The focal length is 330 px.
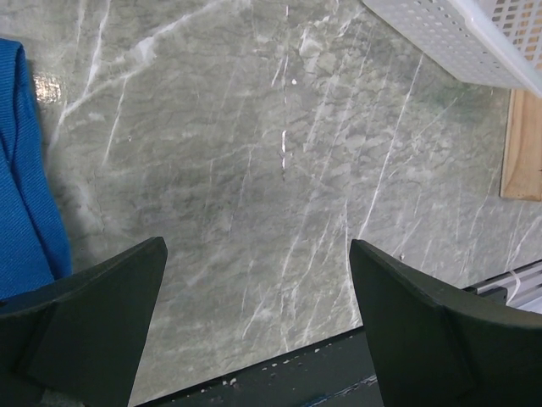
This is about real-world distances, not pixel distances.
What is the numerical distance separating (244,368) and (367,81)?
29.7 centimetres

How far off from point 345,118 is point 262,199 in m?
0.118

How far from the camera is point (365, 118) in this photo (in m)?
0.332

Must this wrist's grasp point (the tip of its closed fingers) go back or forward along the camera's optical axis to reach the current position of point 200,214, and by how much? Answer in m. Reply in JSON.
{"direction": "forward", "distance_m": 0.108}

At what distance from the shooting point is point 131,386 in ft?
0.378

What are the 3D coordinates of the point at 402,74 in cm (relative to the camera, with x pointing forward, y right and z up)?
(35.1, 14.2, 14.0)

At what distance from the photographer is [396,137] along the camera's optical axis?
361 mm

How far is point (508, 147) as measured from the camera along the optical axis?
0.483 metres

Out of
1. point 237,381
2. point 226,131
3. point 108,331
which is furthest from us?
point 237,381

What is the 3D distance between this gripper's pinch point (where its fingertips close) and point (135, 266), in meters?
0.053

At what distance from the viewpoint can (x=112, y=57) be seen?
0.210 metres

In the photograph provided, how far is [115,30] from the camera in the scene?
209 mm

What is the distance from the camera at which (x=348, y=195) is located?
1.102 feet

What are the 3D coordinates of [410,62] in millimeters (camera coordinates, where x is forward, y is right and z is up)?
(354, 151, 154)

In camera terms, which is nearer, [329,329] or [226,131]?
[226,131]

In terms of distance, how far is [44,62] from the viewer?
193mm

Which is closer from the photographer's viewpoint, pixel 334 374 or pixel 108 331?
pixel 108 331

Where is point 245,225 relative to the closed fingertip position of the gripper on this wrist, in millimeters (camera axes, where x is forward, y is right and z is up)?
(130, -15, 1)

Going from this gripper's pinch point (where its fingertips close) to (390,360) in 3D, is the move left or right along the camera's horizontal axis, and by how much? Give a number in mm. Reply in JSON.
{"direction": "right", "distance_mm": 42}

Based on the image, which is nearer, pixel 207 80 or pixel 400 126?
pixel 207 80

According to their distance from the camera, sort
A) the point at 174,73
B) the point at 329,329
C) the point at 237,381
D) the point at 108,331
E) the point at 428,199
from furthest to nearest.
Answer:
the point at 428,199 → the point at 329,329 → the point at 237,381 → the point at 174,73 → the point at 108,331

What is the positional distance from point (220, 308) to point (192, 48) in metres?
0.204

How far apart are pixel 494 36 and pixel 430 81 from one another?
13.7 centimetres

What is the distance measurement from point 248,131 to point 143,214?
104mm

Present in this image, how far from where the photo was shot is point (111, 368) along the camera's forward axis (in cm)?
10.0

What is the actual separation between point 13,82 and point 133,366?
151 millimetres

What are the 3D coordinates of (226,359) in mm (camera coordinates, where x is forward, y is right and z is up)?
(291, -38, -135)
